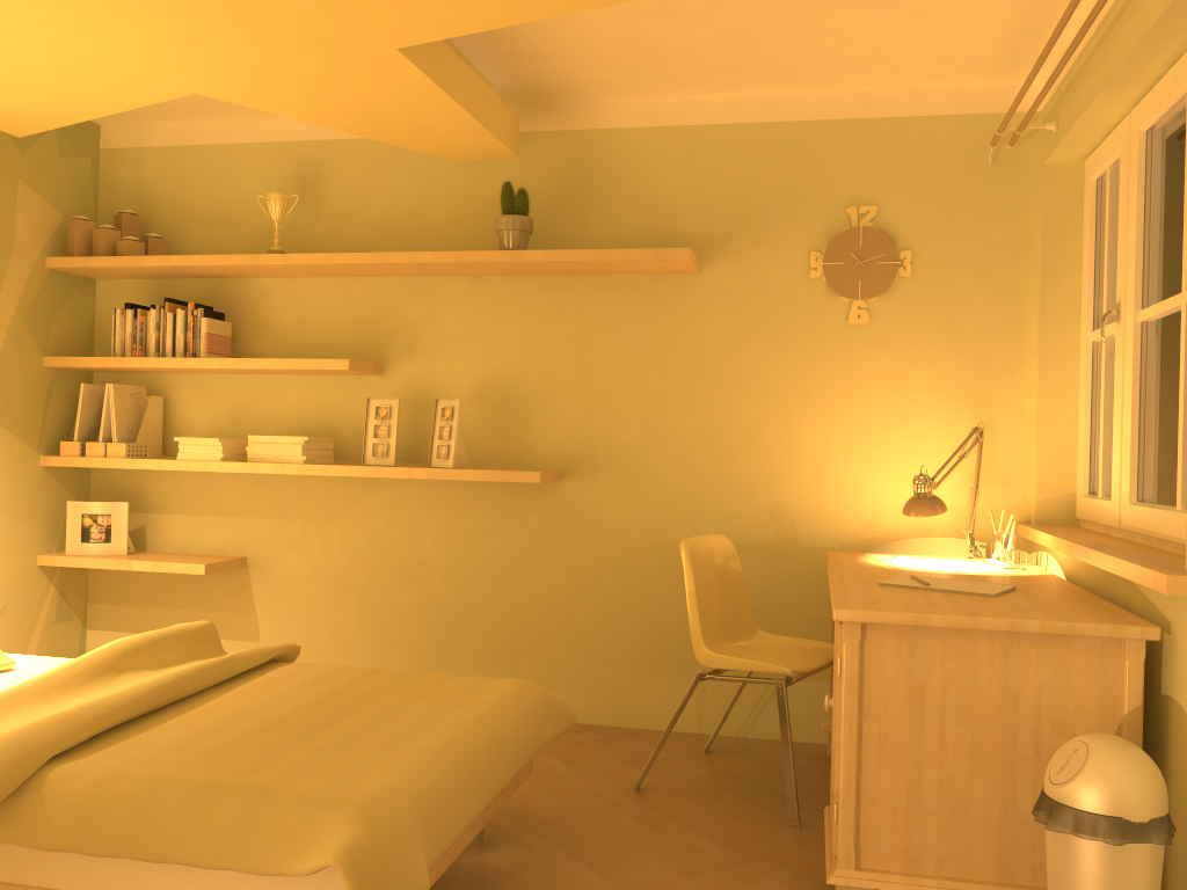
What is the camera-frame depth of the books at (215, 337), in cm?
412.7
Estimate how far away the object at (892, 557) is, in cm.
344.0
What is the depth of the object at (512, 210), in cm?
385.4
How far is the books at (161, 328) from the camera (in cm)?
418.1
